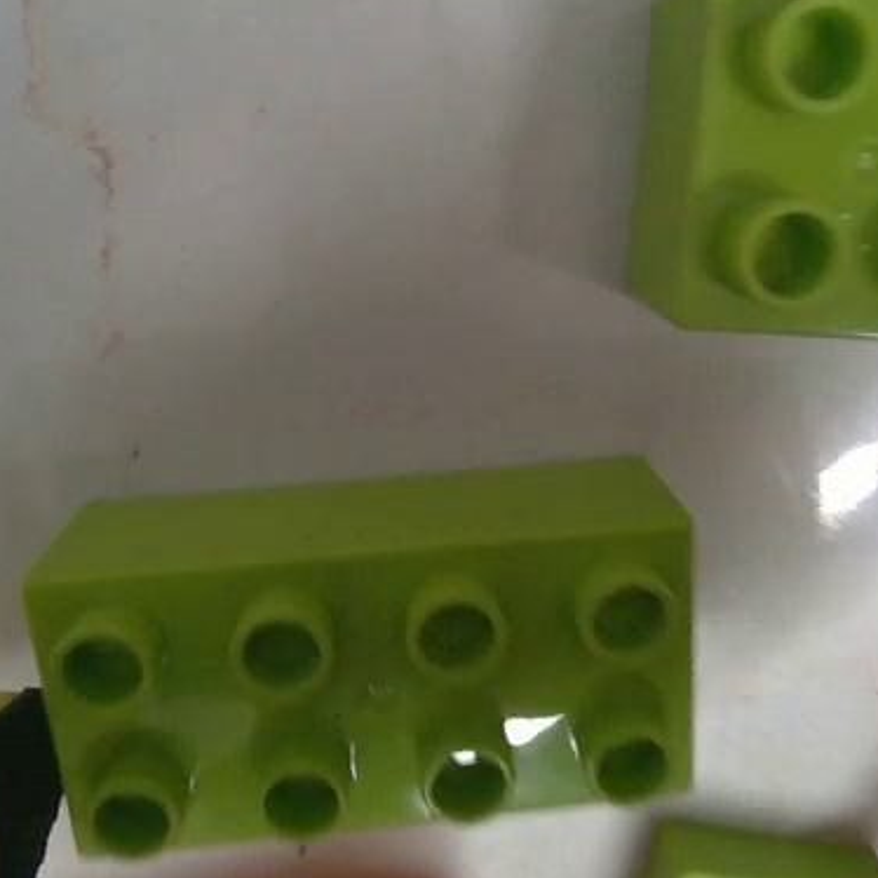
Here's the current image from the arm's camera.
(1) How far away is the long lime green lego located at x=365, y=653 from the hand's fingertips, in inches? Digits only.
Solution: 0.6
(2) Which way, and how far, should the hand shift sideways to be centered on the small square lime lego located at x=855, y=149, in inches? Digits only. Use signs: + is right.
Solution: 1.3
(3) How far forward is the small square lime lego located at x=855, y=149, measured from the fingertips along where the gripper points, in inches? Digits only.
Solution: 0.4
